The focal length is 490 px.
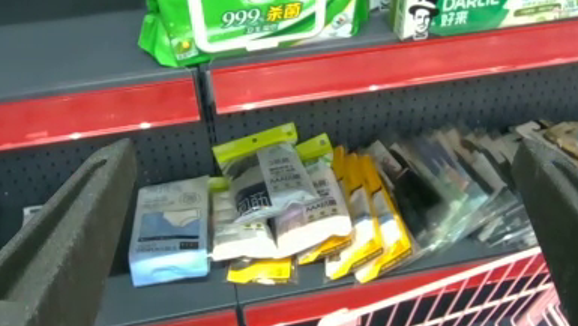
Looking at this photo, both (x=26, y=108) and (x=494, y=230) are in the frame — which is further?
(x=494, y=230)

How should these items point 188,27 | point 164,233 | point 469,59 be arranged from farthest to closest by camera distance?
point 164,233
point 469,59
point 188,27

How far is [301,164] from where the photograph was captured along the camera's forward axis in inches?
33.54

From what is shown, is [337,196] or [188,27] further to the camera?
[337,196]

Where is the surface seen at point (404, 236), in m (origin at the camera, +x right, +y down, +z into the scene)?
(0.190, 0.121, 0.813)

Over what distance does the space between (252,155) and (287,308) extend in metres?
0.276

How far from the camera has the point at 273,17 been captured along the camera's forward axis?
432 millimetres

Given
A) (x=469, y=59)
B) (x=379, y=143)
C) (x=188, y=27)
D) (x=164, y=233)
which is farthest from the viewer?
(x=379, y=143)

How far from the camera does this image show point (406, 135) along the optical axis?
1.005 meters

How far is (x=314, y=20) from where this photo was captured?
1.474ft

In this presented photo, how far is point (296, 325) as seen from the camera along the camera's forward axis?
1.039 m

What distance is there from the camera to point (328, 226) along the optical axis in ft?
2.632

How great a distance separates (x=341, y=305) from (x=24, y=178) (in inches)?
24.03

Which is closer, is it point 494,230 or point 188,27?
point 188,27

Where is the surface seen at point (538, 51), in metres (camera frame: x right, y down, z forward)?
(0.263, -0.117, 0.525)

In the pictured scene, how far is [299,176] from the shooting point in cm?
82.5

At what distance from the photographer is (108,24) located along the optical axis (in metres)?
0.522

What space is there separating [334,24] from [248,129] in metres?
0.469

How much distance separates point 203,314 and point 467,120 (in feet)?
2.154

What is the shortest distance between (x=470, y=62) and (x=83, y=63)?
14.91 inches

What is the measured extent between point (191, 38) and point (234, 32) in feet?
0.125

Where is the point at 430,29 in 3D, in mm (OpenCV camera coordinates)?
(137, -129, 483)

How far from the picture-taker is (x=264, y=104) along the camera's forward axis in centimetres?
46.6
